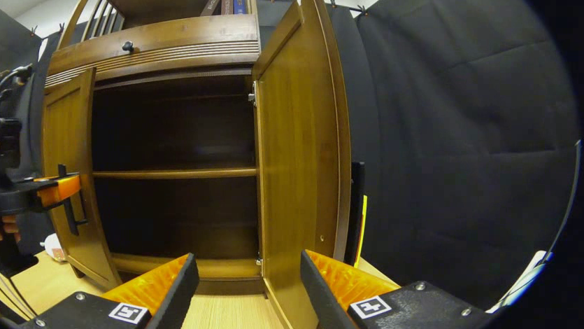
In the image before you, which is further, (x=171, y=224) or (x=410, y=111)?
(x=410, y=111)

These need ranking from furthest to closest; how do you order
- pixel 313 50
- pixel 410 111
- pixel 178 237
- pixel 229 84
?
pixel 410 111
pixel 178 237
pixel 229 84
pixel 313 50

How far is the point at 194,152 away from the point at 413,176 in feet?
3.108

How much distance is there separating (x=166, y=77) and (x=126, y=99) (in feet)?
0.882

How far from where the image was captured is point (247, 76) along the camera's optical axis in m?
0.445

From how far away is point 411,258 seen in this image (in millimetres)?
890

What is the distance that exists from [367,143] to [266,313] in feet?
3.063

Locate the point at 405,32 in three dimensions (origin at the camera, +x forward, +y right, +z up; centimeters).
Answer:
(84.3, 63.0, 72.1)

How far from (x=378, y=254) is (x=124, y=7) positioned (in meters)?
1.878

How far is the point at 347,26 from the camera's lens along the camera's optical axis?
3.451 ft

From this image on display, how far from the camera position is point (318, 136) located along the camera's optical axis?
0.182 metres

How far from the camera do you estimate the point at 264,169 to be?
0.396 meters

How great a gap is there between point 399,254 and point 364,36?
1.353 m

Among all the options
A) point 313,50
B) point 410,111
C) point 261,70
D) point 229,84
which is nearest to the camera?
point 313,50

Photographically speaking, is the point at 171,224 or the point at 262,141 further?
the point at 171,224

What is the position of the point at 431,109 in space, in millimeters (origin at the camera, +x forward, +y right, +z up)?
(826, 639, 252)

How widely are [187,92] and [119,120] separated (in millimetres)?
366

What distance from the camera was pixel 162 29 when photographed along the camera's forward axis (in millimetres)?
359

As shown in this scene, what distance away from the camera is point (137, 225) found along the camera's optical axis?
2.286 ft

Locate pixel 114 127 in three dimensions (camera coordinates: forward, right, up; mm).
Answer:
(631, -658, 154)

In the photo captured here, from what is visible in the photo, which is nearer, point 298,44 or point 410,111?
point 298,44

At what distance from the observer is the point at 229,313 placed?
1.306 ft

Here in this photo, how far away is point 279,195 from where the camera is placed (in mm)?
315
